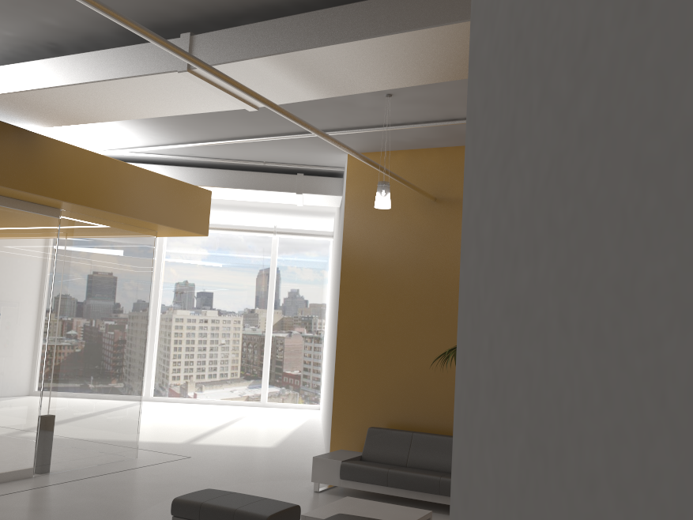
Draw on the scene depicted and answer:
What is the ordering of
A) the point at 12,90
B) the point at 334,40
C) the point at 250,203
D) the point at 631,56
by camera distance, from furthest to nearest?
the point at 250,203, the point at 12,90, the point at 334,40, the point at 631,56

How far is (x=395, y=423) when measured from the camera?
30.3ft

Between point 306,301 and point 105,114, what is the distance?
11.0 meters

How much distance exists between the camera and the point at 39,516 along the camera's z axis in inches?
271

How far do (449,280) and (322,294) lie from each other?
901 cm

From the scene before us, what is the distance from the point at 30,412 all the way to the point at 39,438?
0.36m

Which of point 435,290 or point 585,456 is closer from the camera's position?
point 585,456

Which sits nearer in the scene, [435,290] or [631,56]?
[631,56]

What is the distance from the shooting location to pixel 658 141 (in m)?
0.77

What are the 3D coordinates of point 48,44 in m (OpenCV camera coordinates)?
(-2.83, -2.05, 6.72)

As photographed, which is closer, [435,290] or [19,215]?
[19,215]

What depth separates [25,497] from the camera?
298 inches

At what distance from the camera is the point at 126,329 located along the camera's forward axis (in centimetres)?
988

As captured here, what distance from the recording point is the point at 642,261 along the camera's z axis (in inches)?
31.0

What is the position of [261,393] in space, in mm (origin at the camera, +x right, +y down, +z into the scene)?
(-2110, 3325, 17548)

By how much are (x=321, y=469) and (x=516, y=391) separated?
25.1 feet

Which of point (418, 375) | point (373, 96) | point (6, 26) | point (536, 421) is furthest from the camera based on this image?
point (418, 375)

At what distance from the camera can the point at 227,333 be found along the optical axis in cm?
1769

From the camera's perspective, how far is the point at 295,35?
17.5 feet

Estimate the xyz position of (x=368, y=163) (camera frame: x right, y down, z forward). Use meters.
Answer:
(0.24, -1.04, 7.51)

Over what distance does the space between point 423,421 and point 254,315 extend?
9330 mm

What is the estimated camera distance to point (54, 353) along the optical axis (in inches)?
346

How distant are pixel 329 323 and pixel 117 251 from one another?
18.3ft
